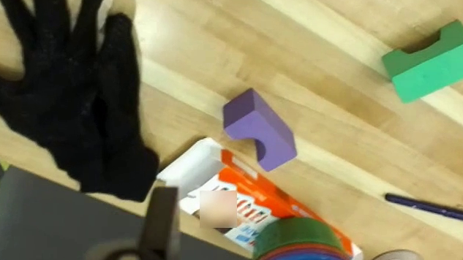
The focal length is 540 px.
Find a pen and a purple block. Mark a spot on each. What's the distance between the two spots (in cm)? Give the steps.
Pen: at (454, 213), depth ≈ 66.3 cm
Purple block: at (253, 122), depth ≈ 51.6 cm
Difference across the image ≈ 27.6 cm
Depth difference = 66.3 - 51.6 = 14.7 cm
Distance = √(difference across the image² + depth difference²) = √(27.6² + 14.7²) = 31.3 cm
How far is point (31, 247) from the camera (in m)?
2.296
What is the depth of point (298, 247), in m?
0.576
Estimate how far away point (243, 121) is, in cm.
51.4
